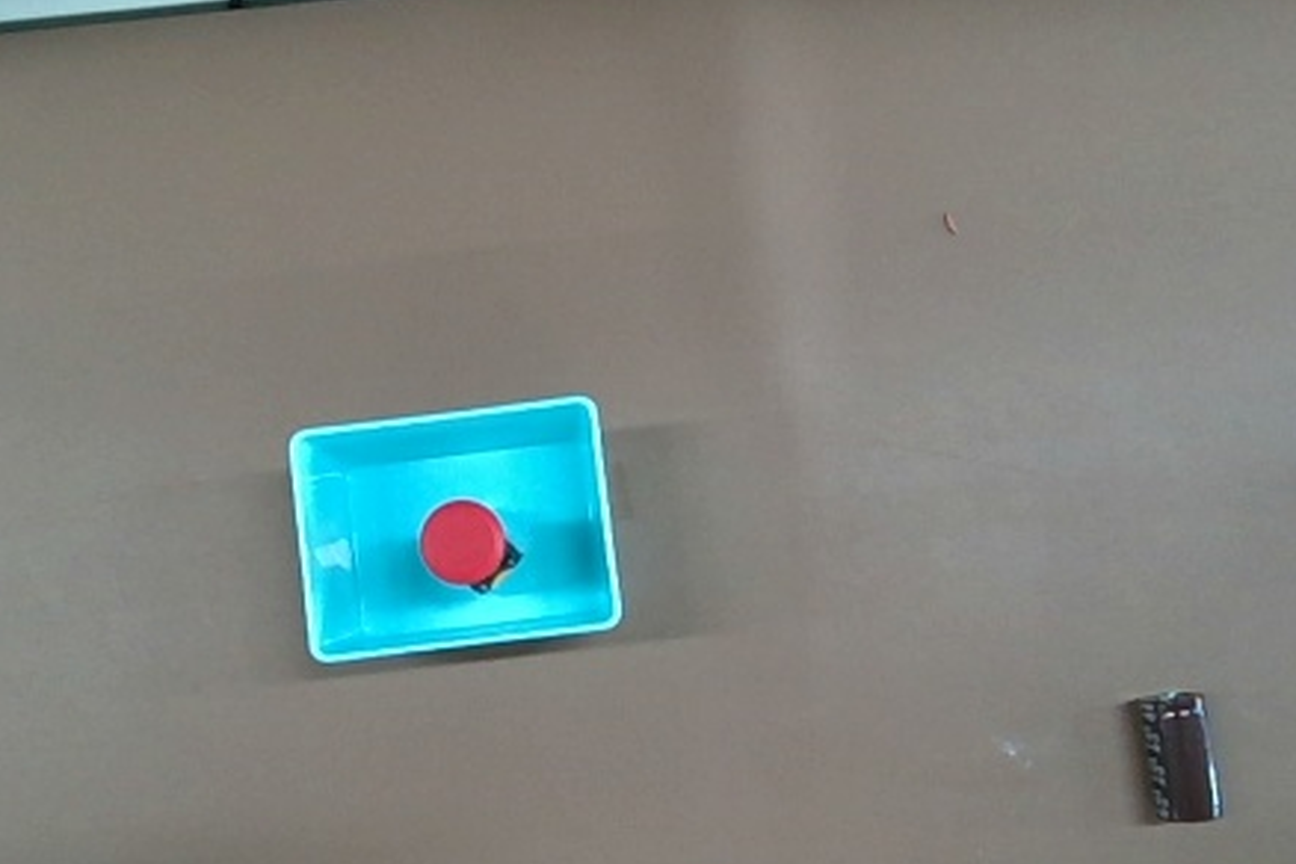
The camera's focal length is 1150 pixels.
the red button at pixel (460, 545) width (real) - 1.5 in
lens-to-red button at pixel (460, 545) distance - 20.5 in
